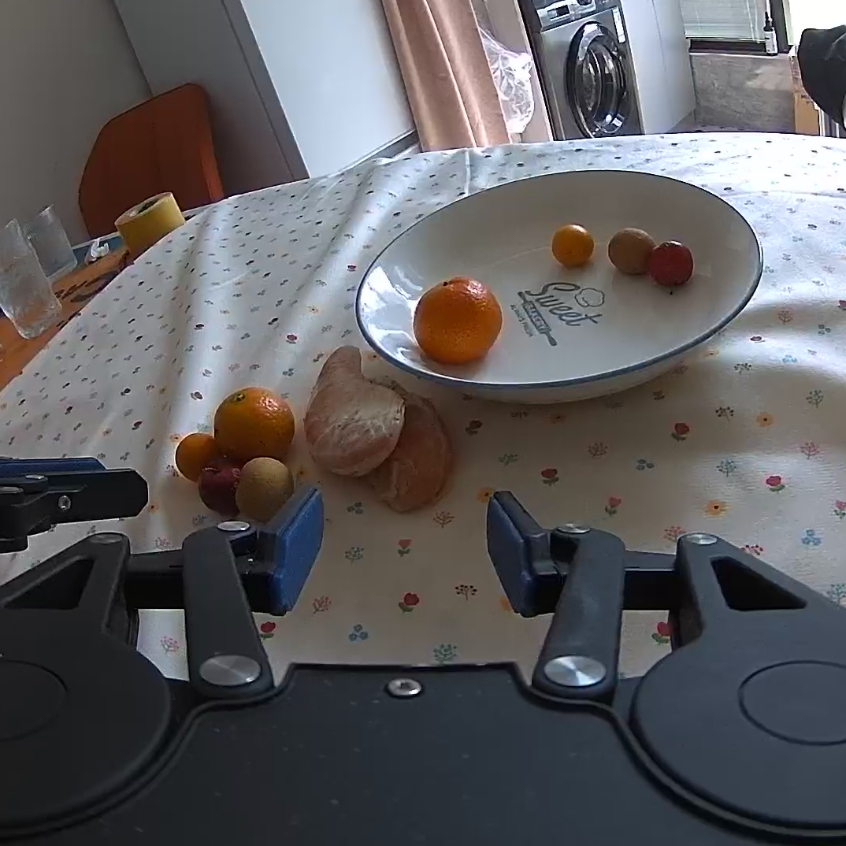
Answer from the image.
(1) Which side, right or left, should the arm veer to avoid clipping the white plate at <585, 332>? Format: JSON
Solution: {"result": "left"}
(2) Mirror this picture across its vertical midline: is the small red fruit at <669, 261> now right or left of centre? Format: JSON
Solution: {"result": "left"}
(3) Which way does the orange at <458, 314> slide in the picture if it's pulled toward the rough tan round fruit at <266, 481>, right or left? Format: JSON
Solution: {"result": "left"}
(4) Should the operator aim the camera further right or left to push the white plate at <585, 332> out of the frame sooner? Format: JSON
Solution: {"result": "left"}
